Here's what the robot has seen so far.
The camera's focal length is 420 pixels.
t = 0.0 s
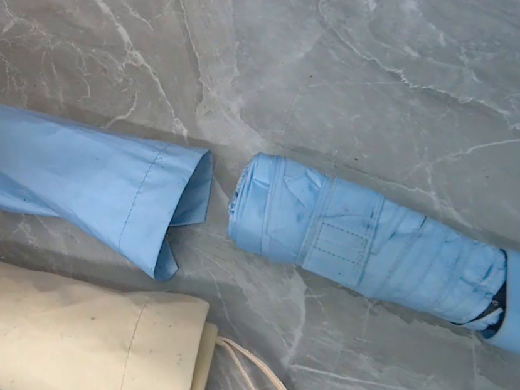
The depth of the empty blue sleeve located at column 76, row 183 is 0.248m.
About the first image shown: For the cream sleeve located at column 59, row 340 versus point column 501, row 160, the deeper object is point column 501, row 160.
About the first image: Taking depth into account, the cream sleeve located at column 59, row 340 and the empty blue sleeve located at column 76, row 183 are 0.088m apart.
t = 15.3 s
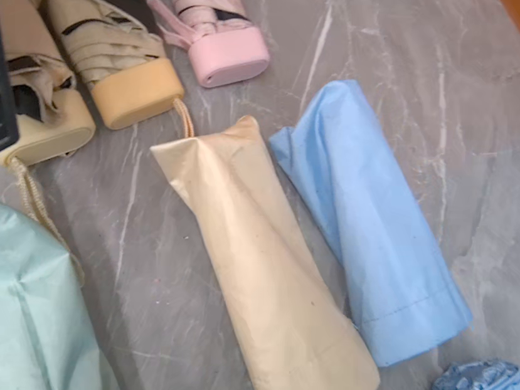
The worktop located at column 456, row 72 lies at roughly 0.434m from the camera.
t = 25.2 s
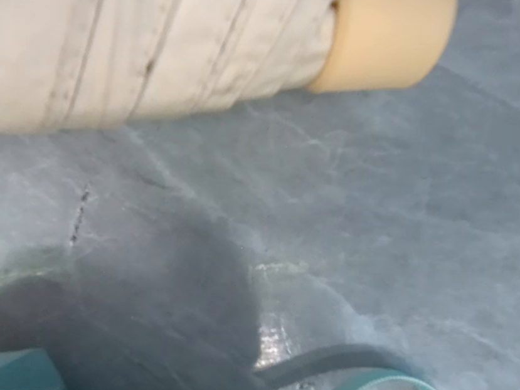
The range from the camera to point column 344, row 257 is 0.122m.
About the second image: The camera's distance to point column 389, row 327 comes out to 0.260m.
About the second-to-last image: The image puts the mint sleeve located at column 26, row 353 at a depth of 0.161m.
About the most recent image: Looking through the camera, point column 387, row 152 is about 0.121m away.
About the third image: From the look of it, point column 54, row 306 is 0.104m from the camera.
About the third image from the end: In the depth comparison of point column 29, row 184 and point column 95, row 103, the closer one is point column 29, row 184.
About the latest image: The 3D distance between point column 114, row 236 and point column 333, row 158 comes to 0.061m.
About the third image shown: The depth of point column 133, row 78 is 0.070m.
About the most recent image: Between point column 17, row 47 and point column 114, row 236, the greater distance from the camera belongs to point column 114, row 236.
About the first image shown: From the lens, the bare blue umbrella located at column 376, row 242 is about 0.241m away.
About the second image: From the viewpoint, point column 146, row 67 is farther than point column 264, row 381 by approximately 0.033m.
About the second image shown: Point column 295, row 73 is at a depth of 0.344m.
